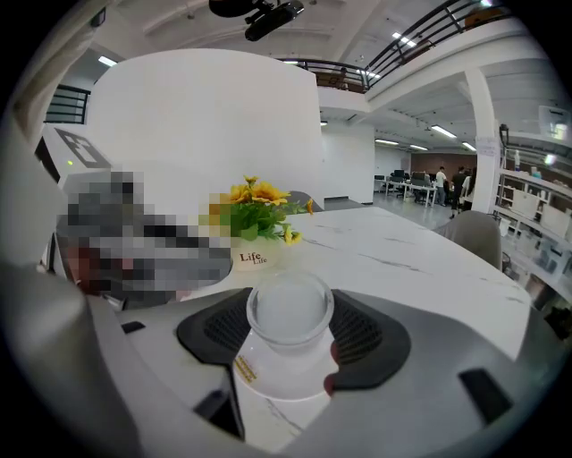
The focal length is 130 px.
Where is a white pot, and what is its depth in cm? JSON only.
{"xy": [261, 253], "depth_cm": 25.5}
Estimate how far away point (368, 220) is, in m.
0.468
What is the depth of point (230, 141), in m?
1.021
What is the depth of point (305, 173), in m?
1.253
